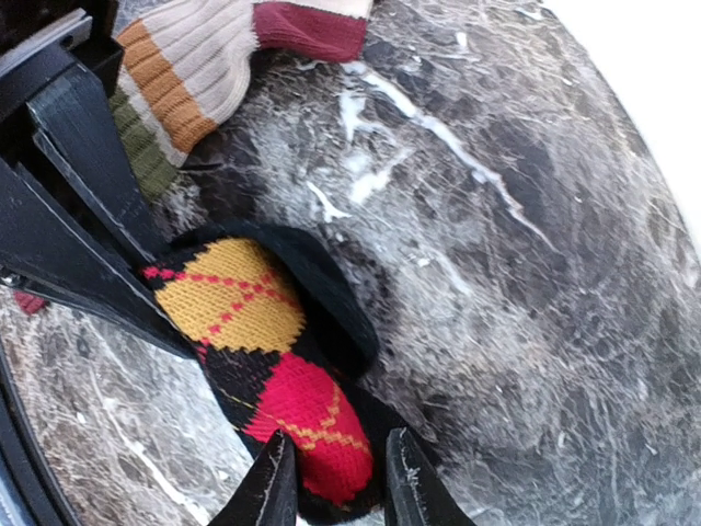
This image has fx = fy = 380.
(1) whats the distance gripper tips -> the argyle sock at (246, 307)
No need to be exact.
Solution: 5cm
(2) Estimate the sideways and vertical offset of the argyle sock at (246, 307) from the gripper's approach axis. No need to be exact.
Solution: left by 2cm, then up by 4cm
